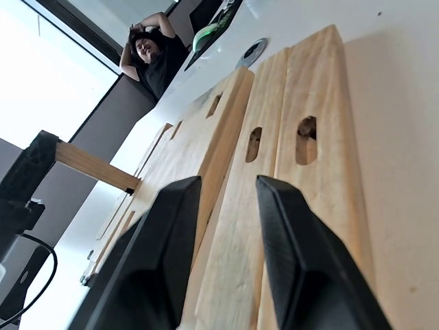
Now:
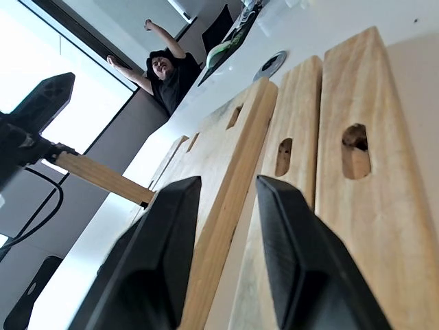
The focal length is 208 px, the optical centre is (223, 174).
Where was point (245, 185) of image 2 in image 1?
[221, 171]
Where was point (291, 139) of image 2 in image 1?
[261, 128]
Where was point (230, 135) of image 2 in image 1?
[209, 123]
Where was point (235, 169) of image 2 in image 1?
[213, 156]
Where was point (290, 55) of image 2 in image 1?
[270, 42]
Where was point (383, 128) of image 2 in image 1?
[330, 120]
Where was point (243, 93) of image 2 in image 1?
[223, 81]
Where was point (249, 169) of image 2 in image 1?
[226, 156]
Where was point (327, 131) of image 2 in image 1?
[288, 122]
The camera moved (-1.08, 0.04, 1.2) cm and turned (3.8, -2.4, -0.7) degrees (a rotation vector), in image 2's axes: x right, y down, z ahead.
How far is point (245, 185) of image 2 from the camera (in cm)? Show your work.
Same point in image 1: (221, 171)
Lens distortion: small
Without the rotation = (221, 171) rotated by (-3.8, 2.4, 0.7) degrees = (230, 185)
Disparity in x = 230 - 245 = -15 px
Pixels from centre = 230 - 223 = 7 px
Depth = (focal length × move right - pixels from centre × move ahead) / disparity = (208 × (-1.08) - 7 × 1.2) / (-15) = (-224.64 - 8.4) / (-15) = -233.04 / (-15) = 15.5 cm
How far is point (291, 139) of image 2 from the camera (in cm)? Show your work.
Same point in image 1: (261, 128)
Lens distortion: small
Without the rotation = (261, 128) rotated by (-3.8, 2.4, 0.7) degrees = (270, 142)
Disparity in x = 270 - 291 = -21 px
Pixels from centre = 270 - 223 = 47 px
Depth = (focal length × move right - pixels from centre × move ahead) / disparity = (208 × (-1.08) - 47 × 1.2) / (-21) = (-224.64 - 56.4) / (-21) = -281.04 / (-21) = 13.4 cm
